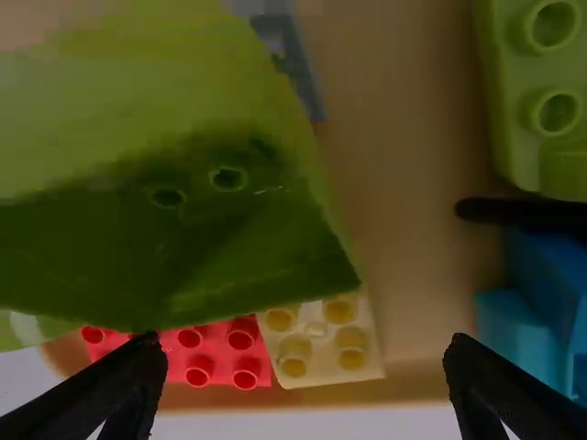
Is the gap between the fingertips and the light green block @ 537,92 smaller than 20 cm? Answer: yes
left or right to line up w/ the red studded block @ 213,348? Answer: left
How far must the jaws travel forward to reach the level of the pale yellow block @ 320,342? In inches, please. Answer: 0.3 in
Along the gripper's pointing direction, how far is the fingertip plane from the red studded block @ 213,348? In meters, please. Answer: 0.016 m
